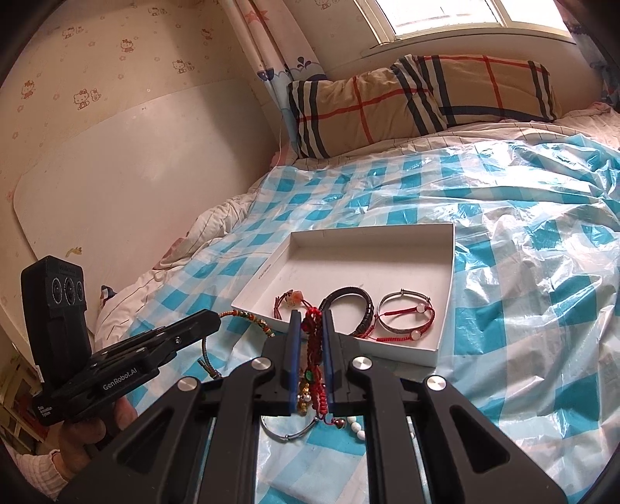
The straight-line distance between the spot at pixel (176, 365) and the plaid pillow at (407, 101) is 1.008 metres.
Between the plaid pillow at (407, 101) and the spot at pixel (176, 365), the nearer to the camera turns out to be the spot at pixel (176, 365).
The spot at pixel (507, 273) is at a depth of 0.194 metres.
